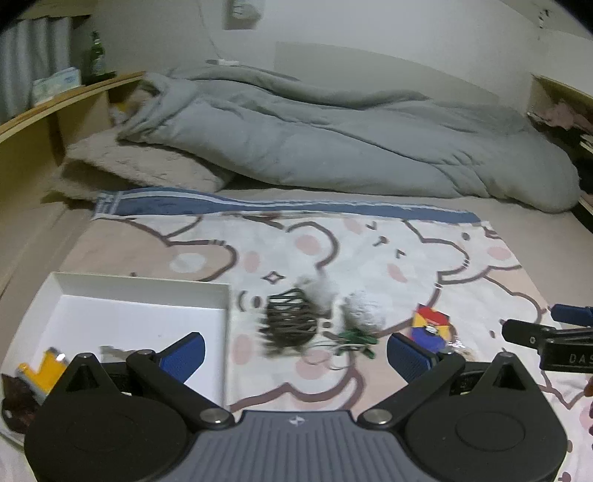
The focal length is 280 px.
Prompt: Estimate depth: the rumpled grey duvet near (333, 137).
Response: Its depth is about 69.6 cm.

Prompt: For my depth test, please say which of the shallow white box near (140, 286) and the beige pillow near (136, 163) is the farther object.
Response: The beige pillow is further away.

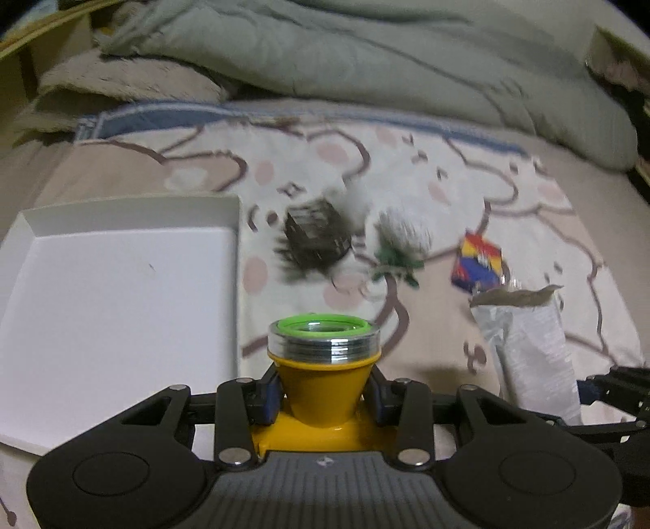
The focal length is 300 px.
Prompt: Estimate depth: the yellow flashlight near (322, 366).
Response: Its depth is about 10.4 cm.

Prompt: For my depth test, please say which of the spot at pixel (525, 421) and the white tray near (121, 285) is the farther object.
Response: The white tray near (121, 285) is further away.

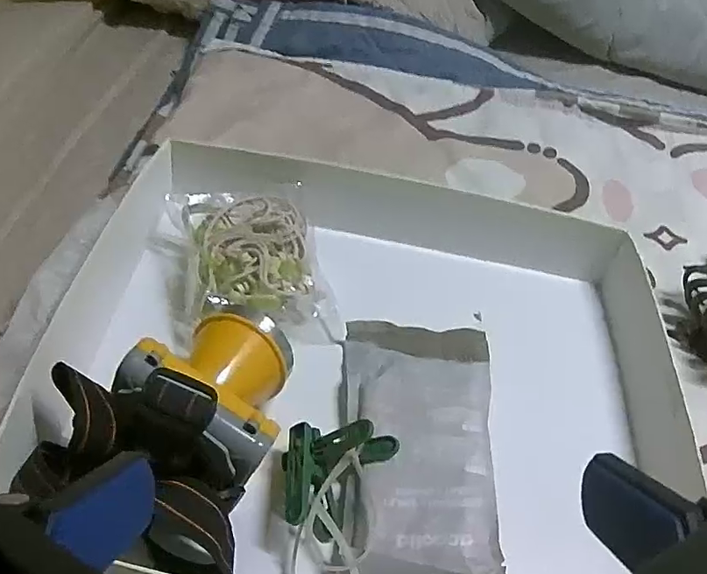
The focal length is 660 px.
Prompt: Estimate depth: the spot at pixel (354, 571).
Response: Its depth is about 26.0 cm.

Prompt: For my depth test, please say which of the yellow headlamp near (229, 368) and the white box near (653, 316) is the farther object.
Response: The white box is further away.

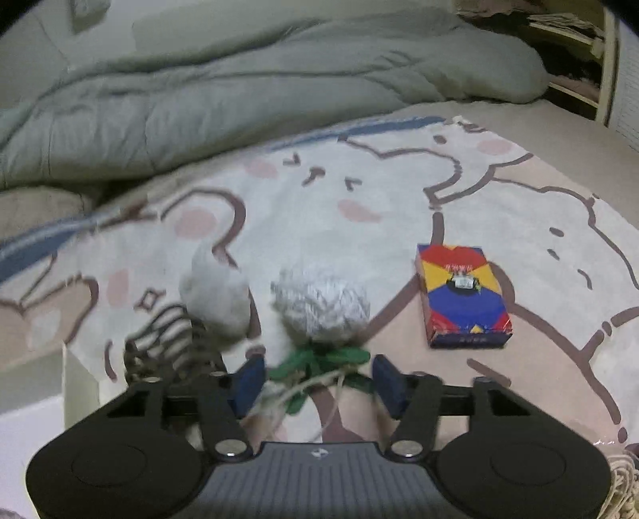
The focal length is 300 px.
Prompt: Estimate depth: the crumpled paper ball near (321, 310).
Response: Its depth is about 15.9 cm.

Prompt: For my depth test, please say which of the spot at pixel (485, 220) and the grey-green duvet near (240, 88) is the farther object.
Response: The grey-green duvet near (240, 88) is further away.

